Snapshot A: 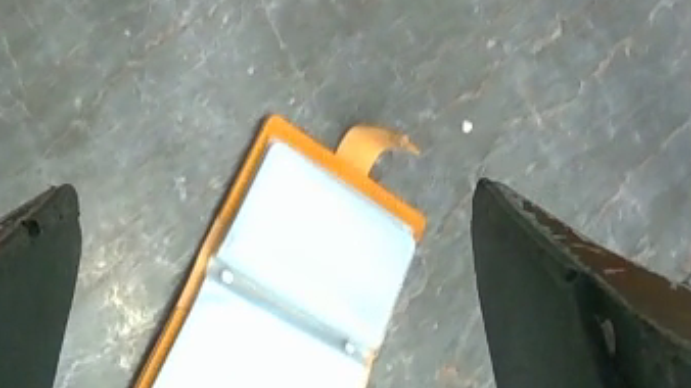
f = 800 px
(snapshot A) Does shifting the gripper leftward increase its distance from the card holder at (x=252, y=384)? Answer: No.
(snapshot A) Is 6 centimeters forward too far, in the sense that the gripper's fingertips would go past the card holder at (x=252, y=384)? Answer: Yes.
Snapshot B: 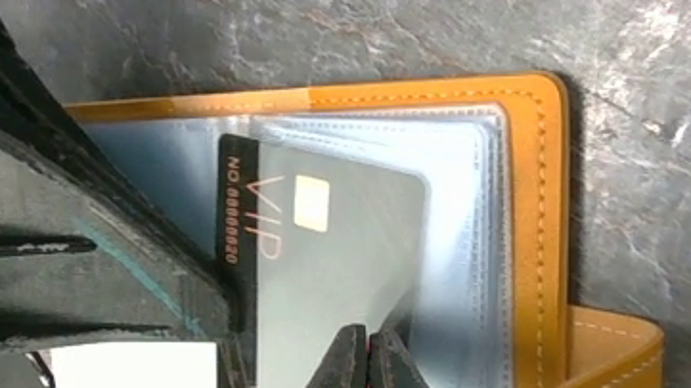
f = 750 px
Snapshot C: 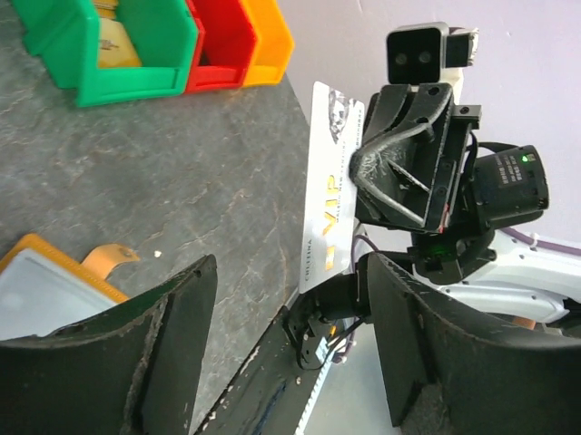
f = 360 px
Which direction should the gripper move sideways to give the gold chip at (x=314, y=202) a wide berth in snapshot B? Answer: right
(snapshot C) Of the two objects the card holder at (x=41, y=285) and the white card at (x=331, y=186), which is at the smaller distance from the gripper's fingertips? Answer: white card
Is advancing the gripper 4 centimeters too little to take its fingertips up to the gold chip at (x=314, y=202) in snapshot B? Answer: No.
